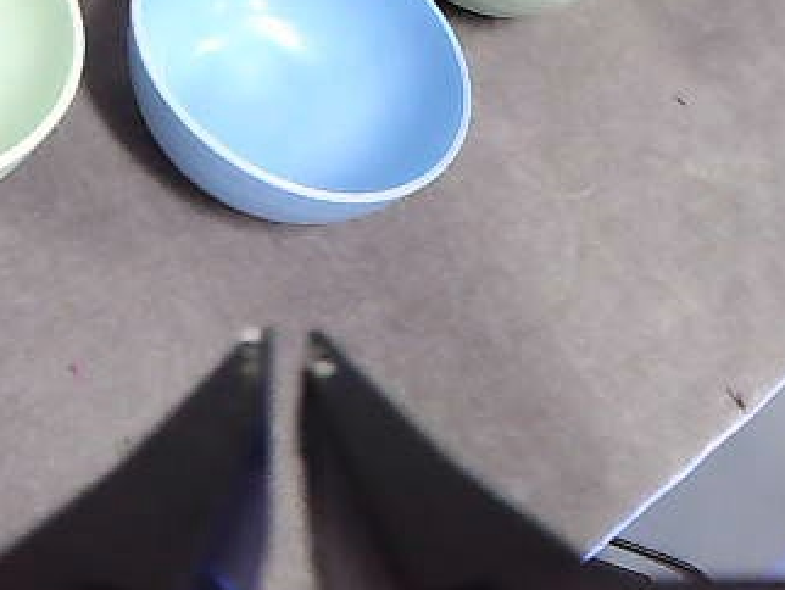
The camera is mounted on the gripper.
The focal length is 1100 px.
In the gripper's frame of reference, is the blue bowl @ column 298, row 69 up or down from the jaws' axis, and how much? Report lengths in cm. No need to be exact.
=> down: 6
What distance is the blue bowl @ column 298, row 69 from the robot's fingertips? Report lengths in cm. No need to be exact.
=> 33
